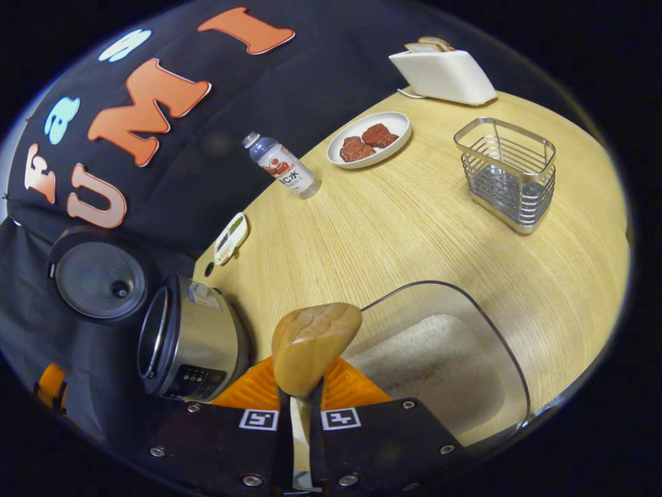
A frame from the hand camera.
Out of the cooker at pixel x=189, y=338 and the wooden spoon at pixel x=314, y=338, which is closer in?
wooden spoon

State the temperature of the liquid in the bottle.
I can't tell the temperature of the liquid from the photo.

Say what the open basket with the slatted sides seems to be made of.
Metal wire

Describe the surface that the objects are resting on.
The objects are on a light-coloured tabletop with a visible wood grain.

